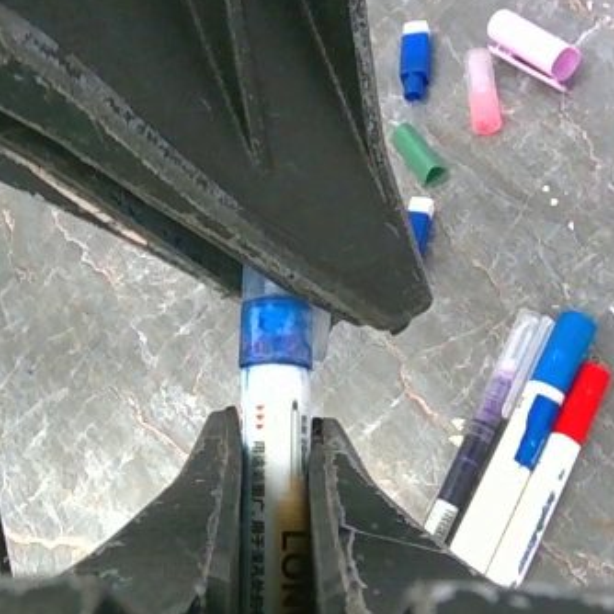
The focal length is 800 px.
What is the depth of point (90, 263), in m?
0.407
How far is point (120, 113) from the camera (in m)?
0.102
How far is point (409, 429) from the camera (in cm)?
32.5
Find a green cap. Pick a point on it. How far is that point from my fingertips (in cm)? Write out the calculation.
Where the fingertips would meet: pixel (281, 434), depth ≈ 15.0 cm
Green cap: pixel (410, 144), depth ≈ 35.9 cm
Forward = object depth - fingertip depth = 35.9 - 15.0 = 20.9 cm
Right of the fingertips ≈ 5.6 cm
Down from the fingertips ≈ -10.7 cm
Distance = √(forward² + right² + down²) = √(20.9² + 5.6² + (-10.7)²) = 24.1 cm
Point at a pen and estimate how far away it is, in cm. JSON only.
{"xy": [530, 331], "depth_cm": 31.2}
